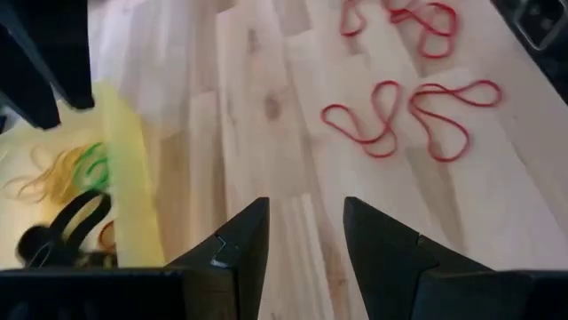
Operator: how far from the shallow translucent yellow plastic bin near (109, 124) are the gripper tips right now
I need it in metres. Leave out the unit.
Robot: 0.29
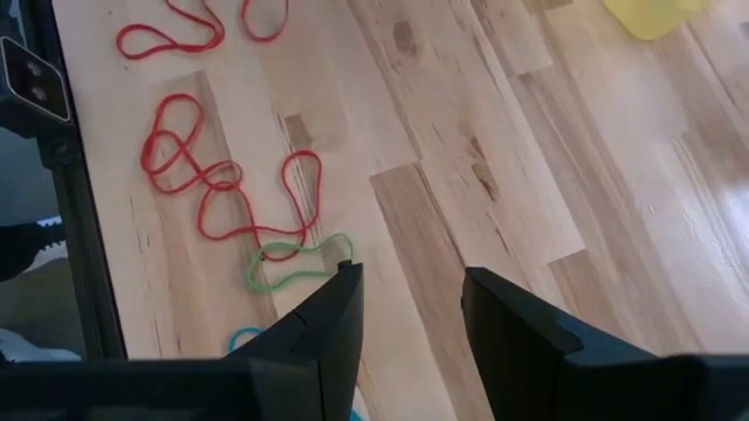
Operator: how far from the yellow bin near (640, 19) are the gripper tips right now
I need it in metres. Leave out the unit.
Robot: 0.33
